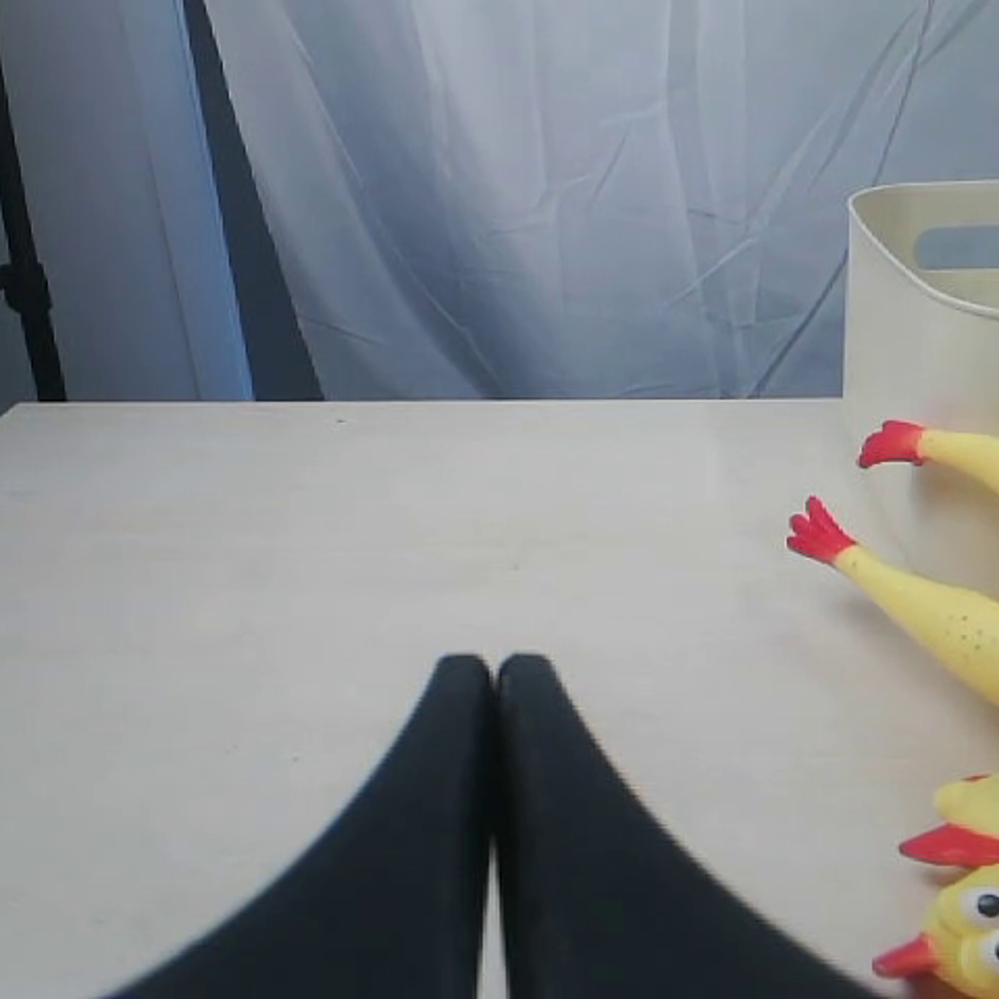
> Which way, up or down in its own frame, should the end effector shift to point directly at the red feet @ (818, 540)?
down
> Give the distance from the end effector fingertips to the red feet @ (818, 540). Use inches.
14.1 inches
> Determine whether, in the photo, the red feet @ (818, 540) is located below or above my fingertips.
above
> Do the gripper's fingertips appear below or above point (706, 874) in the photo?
above
